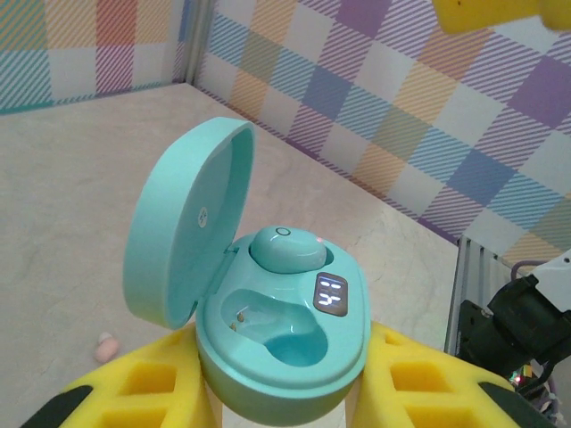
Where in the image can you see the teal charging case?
[285,358]

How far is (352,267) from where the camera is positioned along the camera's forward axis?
0.323 feet

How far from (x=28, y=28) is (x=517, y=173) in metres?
0.845

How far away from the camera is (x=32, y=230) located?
15.24 inches

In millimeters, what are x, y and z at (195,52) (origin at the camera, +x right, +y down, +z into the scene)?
(-199, -385, 821)

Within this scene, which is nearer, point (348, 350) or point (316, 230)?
point (348, 350)

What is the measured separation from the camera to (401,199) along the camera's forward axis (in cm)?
76.2

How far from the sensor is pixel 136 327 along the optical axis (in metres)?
0.345

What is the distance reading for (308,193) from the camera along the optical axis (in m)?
0.648

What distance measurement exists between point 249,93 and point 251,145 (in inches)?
30.95

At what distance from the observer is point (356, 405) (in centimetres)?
7.6

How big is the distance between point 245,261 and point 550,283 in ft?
1.343

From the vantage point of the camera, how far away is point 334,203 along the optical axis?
0.649 meters

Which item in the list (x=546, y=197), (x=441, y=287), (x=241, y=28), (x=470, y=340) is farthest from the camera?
(x=241, y=28)

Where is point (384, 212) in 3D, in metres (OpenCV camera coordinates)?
(0.204, -0.005, 0.689)

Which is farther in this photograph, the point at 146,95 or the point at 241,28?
the point at 241,28

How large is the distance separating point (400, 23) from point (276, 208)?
41.1 cm

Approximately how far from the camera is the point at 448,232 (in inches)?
29.31
